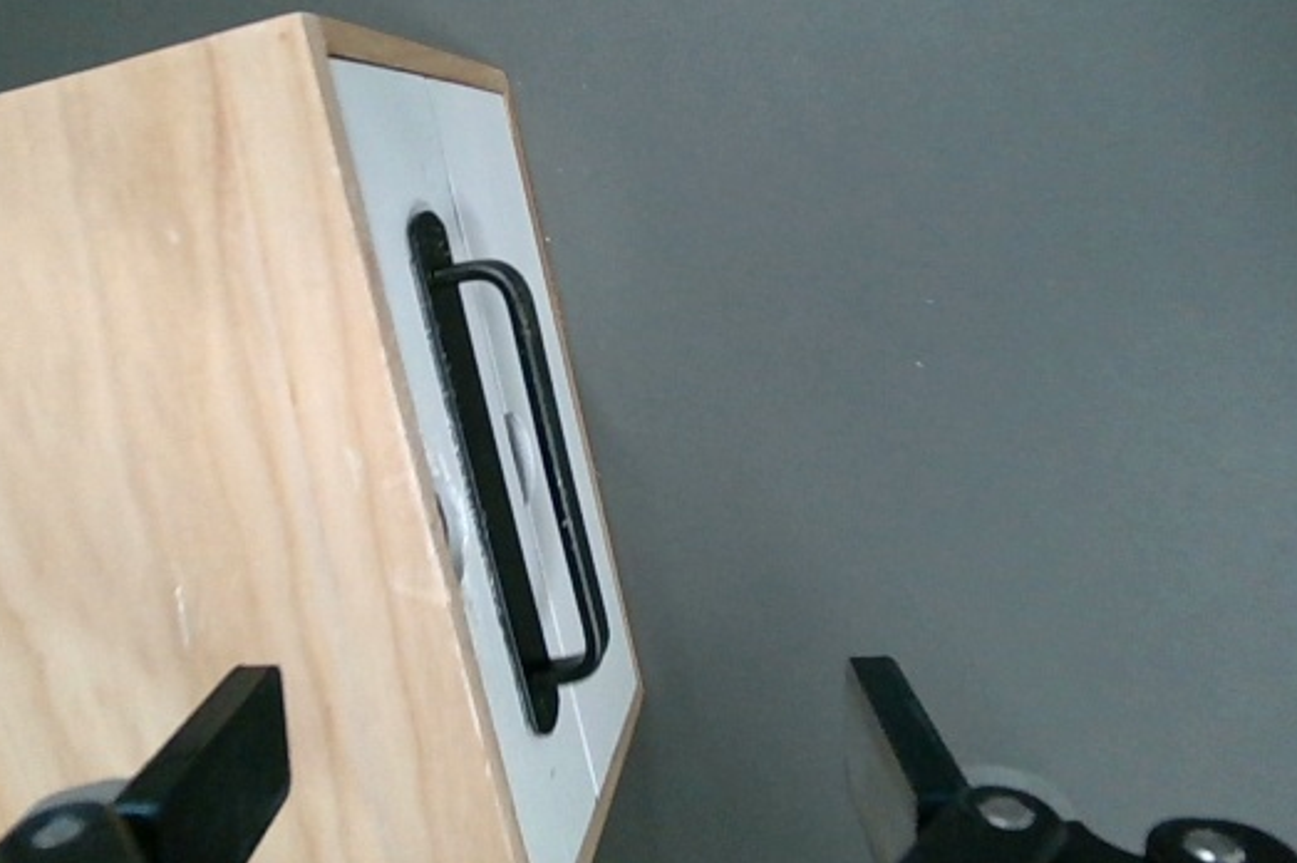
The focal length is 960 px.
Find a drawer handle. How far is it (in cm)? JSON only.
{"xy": [437, 269], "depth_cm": 34.4}
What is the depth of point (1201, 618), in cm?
48.3
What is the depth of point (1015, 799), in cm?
10.6
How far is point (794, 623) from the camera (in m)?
0.520
